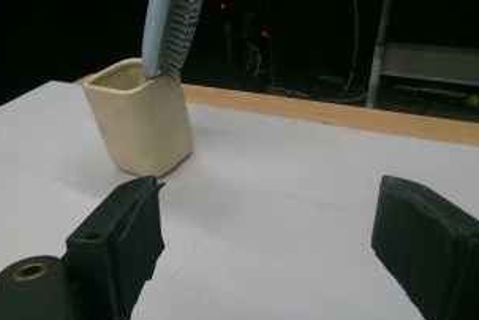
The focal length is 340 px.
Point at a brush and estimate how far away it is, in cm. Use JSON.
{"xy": [171, 19], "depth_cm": 31.1}
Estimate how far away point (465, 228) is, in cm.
7.0
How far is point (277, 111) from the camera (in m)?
0.526
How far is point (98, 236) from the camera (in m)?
0.070
